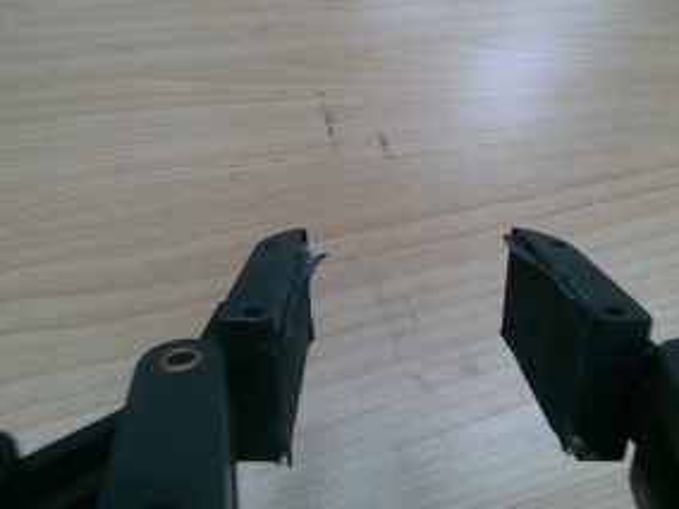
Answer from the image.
Which would the camera see as farther away: the point at [225, 44] or the point at [223, 388]? Answer: the point at [225, 44]
Work out how far the point at [156, 118] is from the camera's viewpoint. (in inches) Answer: approx. 8.8 inches
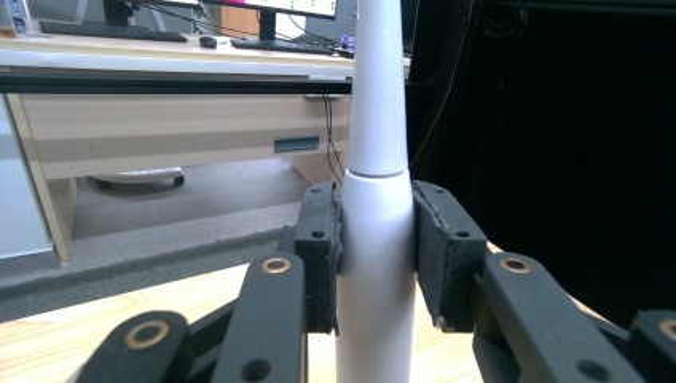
Which would the camera see as farther away: the point at [533, 163] or the point at [70, 187]? Answer: the point at [70, 187]
Work out how far the point at [72, 101] is from the camera's viewpoint. (in inches) Answer: approx. 40.2 inches
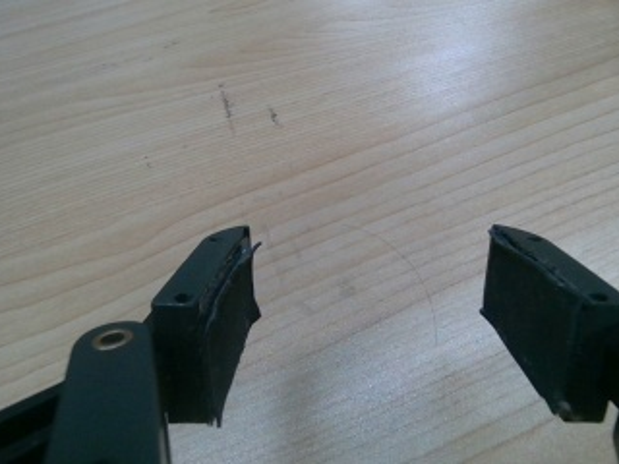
Which would the camera see as farther away: the point at [111, 289] or the point at [118, 26]? Answer: the point at [118, 26]
Work out how far the point at [12, 269] is from the camera's viewpoint. (in inches) Answer: approx. 6.9 inches
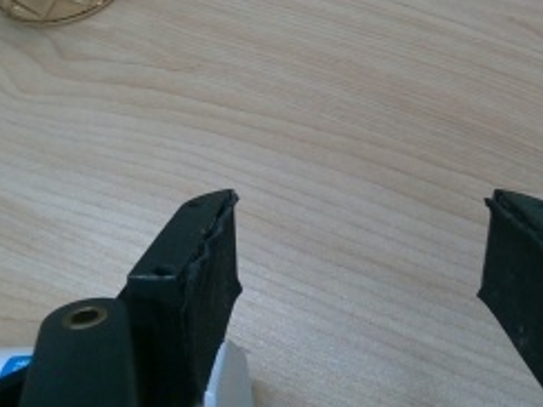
Which would the camera see as farther away: the point at [67, 274] or the point at [159, 112]? Answer: the point at [159, 112]
Work out how far the point at [501, 134] is from the camera's viewpoint. (in inches) Answer: approx. 7.3 inches
